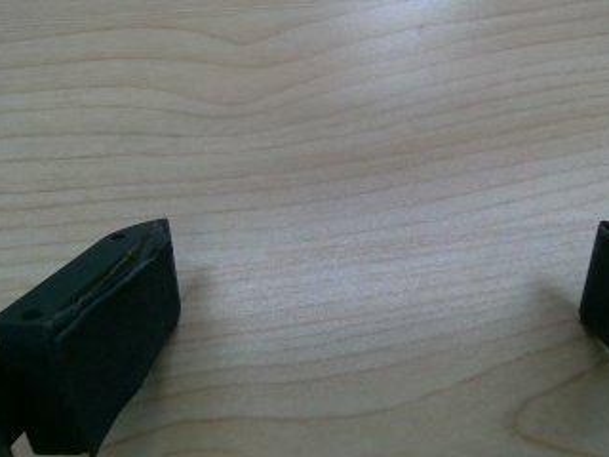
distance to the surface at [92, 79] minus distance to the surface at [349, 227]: 2.7 centimetres.
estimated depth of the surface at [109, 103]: 12.7 centimetres.
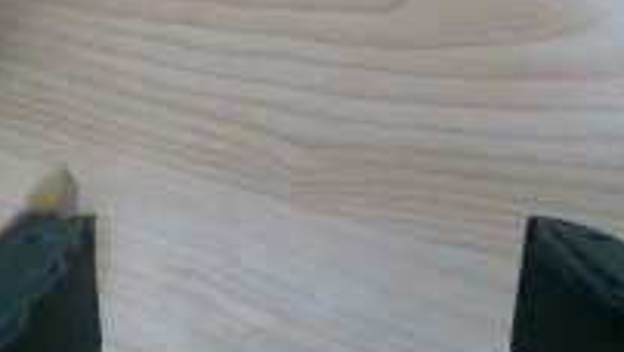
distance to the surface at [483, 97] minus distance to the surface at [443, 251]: 2.6 centimetres.
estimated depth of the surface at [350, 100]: 18.8 centimetres.
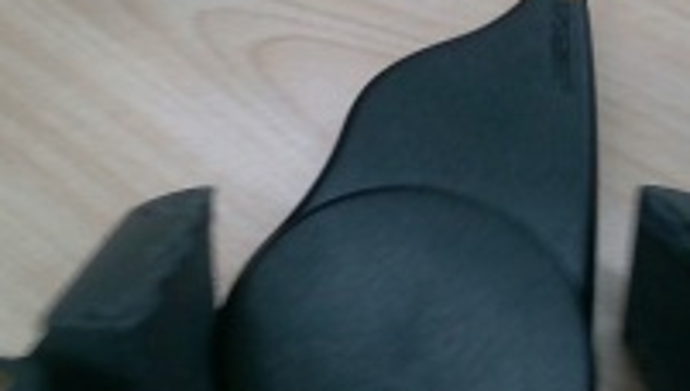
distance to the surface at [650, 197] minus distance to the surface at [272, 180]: -3.9 centimetres.
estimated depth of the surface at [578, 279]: 8.6 centimetres.
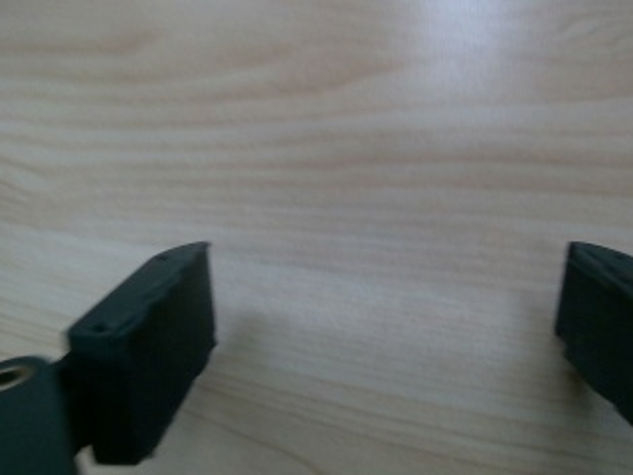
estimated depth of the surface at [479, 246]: 11.1 centimetres.
